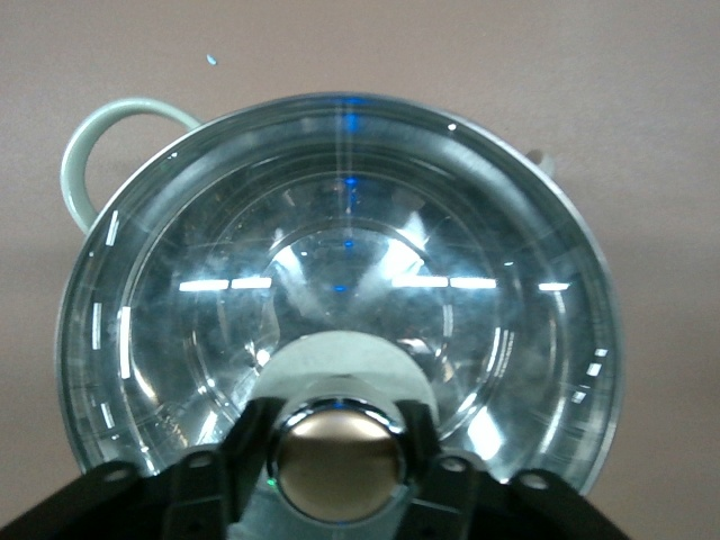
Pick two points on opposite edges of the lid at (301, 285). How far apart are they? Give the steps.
Real size ≈ 22.7 cm
Opposite edges: (71, 277), (613, 298)
Apparent size = √((613 − 71)² + (298 − 277)²) = 542 px
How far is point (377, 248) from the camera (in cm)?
21.8
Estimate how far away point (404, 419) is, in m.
0.144
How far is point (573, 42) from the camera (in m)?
0.287
